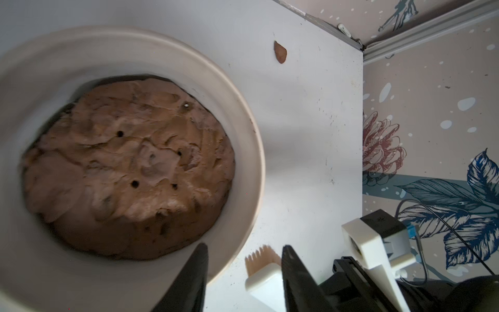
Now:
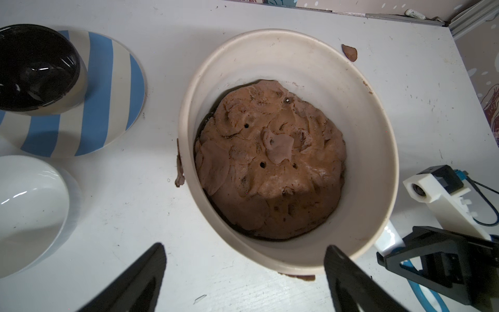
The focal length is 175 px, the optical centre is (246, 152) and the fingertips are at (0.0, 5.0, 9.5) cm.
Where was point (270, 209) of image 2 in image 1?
[138, 231]
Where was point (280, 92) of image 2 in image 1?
[178, 95]
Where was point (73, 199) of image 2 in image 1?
out of view
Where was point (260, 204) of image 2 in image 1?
[124, 228]
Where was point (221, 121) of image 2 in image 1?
[80, 124]
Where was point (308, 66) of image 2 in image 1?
[204, 81]
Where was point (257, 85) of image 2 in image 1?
[144, 83]
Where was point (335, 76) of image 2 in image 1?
[229, 101]
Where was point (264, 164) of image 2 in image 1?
[137, 183]
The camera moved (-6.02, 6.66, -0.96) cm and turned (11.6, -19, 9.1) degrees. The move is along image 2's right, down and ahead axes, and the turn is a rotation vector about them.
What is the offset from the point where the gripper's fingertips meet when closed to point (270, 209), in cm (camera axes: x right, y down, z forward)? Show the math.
Same point in image 1: (138, 231)
Lens distortion: small
With the camera's turn undone = (138, 231) rotated by (-11.6, 19, -9.1) degrees = (214, 277)
Shift in y = 277 - 209 = 68 px
Pixels from centre = 277 - 152 = 125 px
Depth = (focal length * move down - pixels from centre * move ahead) / shift = (175 * 6.66 - 125 * (-0.96)) / 68 = (1165.5 - (-120)) / 68 = 1285.5 / 68 = 18.9 cm
Right of the camera ~ 2.7 cm
Down from the camera ~ 5.8 cm
From the fingertips = (right, down, depth) - fingertips = (2.7, 5.8, 18.9) - (0.0, 5.0, 9.5) = (2.7, 0.8, 9.4) cm
Would the fingertips close on that exact spot? no
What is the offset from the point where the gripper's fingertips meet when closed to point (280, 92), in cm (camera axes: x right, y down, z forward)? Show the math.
Same point in image 1: (178, 95)
Lens distortion: small
With the camera's turn undone = (178, 95) rotated by (-11.6, 19, -9.1) degrees = (236, 141)
Shift in y = 141 - 92 = 49 px
Pixels from centre = 141 - 152 = -11 px
Depth = (focal length * move down - pixels from centre * move ahead) / shift = (175 * 6.66 - (-11) * (-0.96)) / 49 = (1165.5 - 10.56) / 49 = 1154.94 / 49 = 23.6 cm
Right of the camera ~ 4.7 cm
Down from the camera ~ -7.5 cm
From the fingertips = (right, down, depth) - fingertips = (4.7, -7.5, 23.6) - (0.0, 5.0, 9.5) = (4.7, -12.5, 14.1) cm
Would the fingertips close on that exact spot? no
